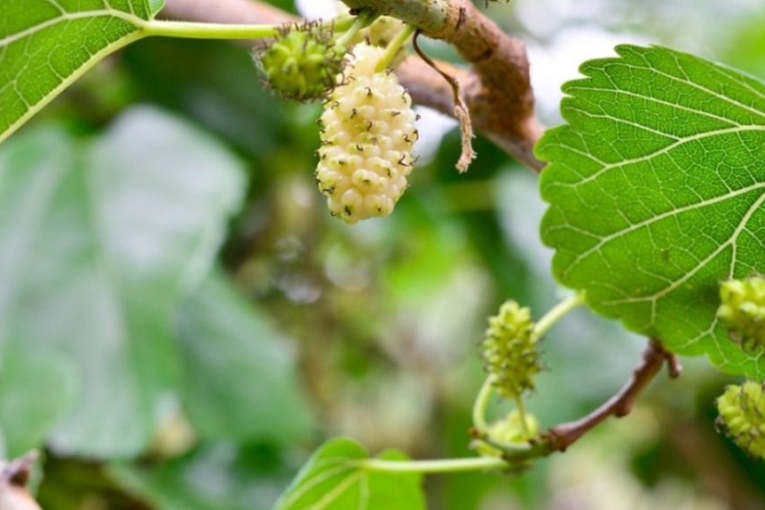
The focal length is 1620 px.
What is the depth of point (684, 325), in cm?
22.0
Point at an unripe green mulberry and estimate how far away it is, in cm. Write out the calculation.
Location: (365, 140)
Edges: (360, 220), (372, 47)
Apparent size = √((372 - 360)² + (220 - 47)²) = 173 px
True size ≈ 2.1 cm
Distance = focal length · true size / apparent size = 1620 · 2.1 / 173 = 19.7 cm
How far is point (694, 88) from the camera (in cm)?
21.0
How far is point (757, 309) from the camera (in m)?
0.204
